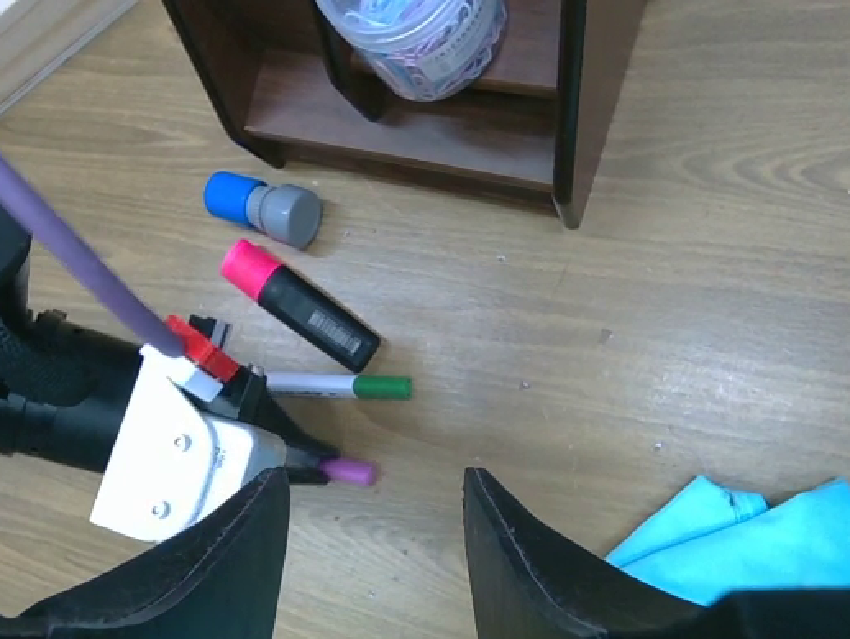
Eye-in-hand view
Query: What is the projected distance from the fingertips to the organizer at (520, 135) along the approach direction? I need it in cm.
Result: 19.7 centimeters
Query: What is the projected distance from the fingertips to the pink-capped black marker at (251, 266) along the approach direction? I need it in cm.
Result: 21.4 centimeters
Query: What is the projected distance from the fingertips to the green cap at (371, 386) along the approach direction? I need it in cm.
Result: 14.8 centimeters
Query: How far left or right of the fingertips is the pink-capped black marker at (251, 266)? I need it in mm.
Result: Left by 77 millimeters
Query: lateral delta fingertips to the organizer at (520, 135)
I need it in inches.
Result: Right by 2.5 inches
